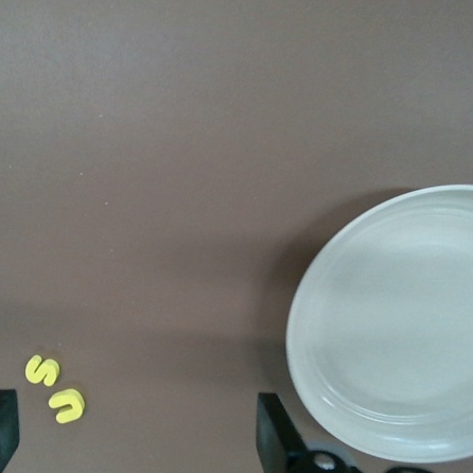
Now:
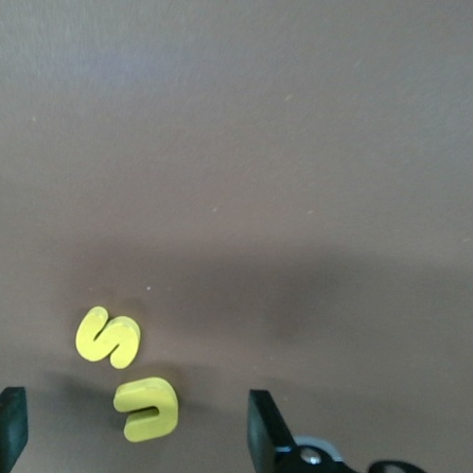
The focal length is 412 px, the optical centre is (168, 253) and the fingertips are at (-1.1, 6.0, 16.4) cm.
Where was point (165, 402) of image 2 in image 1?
[75, 401]
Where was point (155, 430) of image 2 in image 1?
[71, 416]
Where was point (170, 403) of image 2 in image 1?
[78, 402]
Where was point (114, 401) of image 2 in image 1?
[49, 403]
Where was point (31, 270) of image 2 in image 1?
[1, 339]
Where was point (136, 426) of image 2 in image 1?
[62, 415]
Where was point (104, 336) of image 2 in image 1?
[39, 370]
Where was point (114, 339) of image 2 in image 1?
[44, 371]
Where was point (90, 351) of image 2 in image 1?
[33, 378]
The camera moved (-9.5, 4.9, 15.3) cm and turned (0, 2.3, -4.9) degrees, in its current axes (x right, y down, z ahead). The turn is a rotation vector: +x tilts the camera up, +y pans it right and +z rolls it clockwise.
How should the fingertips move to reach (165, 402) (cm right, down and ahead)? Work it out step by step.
In image 1: (75, 401)
Lens distortion: small
With the camera's turn undone = (75, 401) rotated by (0, -2.3, 4.9) degrees = (45, 393)
Disparity in x = 45 - 165 = -120 px
Pixels from centre = 45 - 168 = -123 px
Depth = (focal length × move right - pixels from centre × move ahead) / disparity = (412 × (-9.5) - (-123) × 15.3) / (-120) = (-3914 - (-1881.9)) / (-120) = -2032.1 / (-120) = 16.9 cm
Right of the camera = (x - centre x) × depth / focal length = (165 - 168) × 16.9 / 412 = -0.1 cm
Down from the camera = (y - centre y) × depth / focal length = (402 - 253) × 16.9 / 412 = 6.1 cm
Offset = (right, down, depth) - fingertips = (-0.1, 6.1, 16.9) - (-1.1, 6.0, 16.4) = (1.0, 0.1, 0.5) cm
Between the fingers? yes
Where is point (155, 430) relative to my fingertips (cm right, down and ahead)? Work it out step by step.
In image 1: (71, 416)
Lens distortion: small
With the camera's turn undone = (71, 416) rotated by (0, -2.3, 4.9) degrees = (40, 408)
Disparity in x = 40 - 155 = -115 px
Pixels from centre = 40 - 168 = -128 px
Depth = (focal length × move right - pixels from centre × move ahead) / disparity = (412 × (-9.5) - (-128) × 15.3) / (-115) = (-3914 - (-1958.4)) / (-115) = -1955.6 / (-115) = 17.0 cm
Right of the camera = (x - centre x) × depth / focal length = (155 - 168) × 17.0 / 412 = -0.5 cm
Down from the camera = (y - centre y) × depth / focal length = (430 - 253) × 17.0 / 412 = 7.3 cm
Offset = (right, down, depth) - fingertips = (-0.5, 7.3, 17.0) - (-1.1, 6.0, 16.4) = (0.6, 1.3, 0.6) cm
Between the fingers? maybe
